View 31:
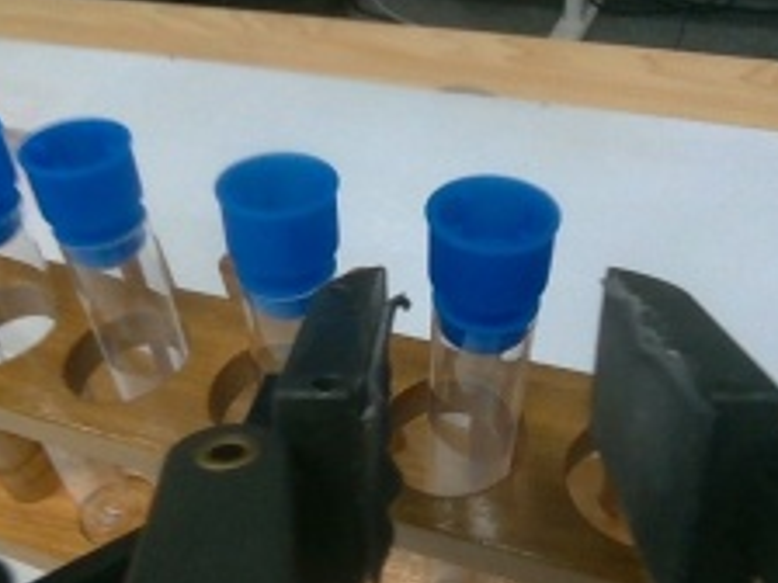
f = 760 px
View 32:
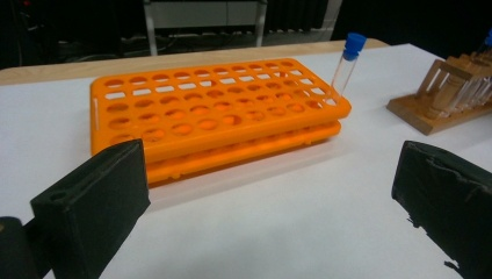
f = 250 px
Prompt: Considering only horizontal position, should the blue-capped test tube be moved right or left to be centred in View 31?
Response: Right

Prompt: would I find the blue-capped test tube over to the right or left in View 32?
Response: Right

